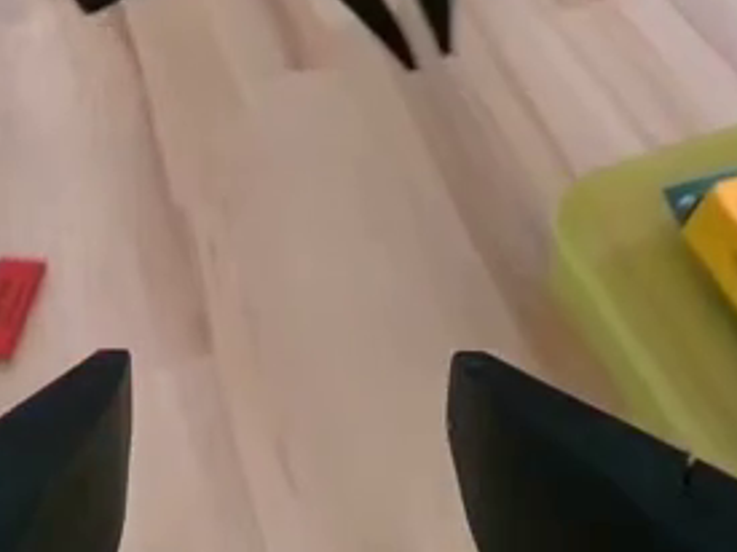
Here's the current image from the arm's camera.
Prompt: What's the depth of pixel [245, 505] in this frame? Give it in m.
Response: 0.292m.

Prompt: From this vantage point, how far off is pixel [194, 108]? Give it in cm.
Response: 40.0cm.

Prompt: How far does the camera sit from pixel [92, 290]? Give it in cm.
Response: 34.1cm.

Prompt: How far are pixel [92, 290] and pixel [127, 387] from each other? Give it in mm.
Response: 261mm.

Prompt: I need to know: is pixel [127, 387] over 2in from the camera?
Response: Yep.

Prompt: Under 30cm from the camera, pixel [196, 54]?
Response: Nope.

